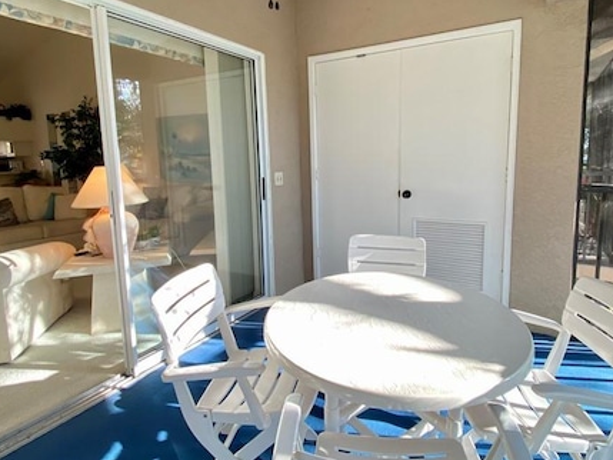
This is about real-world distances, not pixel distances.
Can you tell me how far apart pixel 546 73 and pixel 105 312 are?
357 cm

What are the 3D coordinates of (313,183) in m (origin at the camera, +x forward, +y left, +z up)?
(3.47, -0.08, 0.45)

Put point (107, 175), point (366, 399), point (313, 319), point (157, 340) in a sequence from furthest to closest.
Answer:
point (157, 340) > point (107, 175) > point (313, 319) > point (366, 399)

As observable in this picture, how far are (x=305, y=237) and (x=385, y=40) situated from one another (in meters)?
1.91

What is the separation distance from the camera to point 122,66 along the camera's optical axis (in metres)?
2.20

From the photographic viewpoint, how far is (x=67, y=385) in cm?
235

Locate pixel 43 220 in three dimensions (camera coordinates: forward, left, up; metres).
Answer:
(5.39, 3.59, 0.16)

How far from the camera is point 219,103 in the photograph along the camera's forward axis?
2914 mm

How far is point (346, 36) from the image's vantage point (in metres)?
3.03

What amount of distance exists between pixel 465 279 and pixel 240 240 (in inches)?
72.9

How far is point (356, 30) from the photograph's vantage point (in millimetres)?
2964

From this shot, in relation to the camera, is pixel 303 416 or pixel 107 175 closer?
pixel 303 416

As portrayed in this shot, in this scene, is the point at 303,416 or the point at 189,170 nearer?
the point at 303,416

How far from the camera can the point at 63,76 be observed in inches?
189

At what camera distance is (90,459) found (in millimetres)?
1832

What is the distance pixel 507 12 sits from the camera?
2.38 m

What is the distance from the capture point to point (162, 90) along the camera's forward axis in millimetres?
2566

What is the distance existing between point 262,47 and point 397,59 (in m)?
1.10

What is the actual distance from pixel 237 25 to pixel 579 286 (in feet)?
8.95

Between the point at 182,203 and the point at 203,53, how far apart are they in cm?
112

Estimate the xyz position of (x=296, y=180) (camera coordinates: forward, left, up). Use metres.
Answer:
(3.54, 0.08, 0.48)

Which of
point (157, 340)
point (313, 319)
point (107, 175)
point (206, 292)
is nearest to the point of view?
point (313, 319)

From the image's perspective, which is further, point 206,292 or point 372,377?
point 206,292
